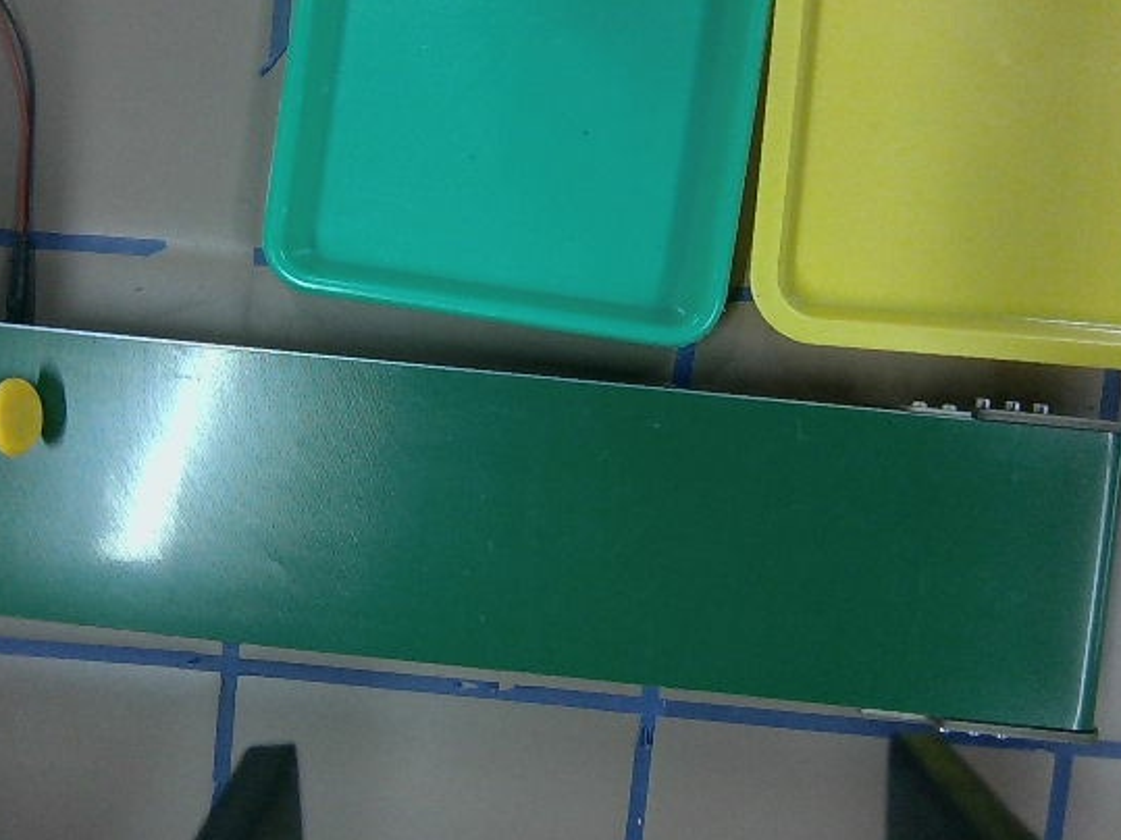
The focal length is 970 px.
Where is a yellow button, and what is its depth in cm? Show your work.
Pixel: (15, 412)
Edge pixels: (14, 379), (14, 456)
Size in pixels = 456 - 379 = 77 px
Physical size ≈ 3.8 cm
Depth = focal length * physical size / size in pixels = 970 * 3.8 / 77 = 47.9 cm
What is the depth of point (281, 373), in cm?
48.5
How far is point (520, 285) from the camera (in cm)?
54.5
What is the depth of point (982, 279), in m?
0.535
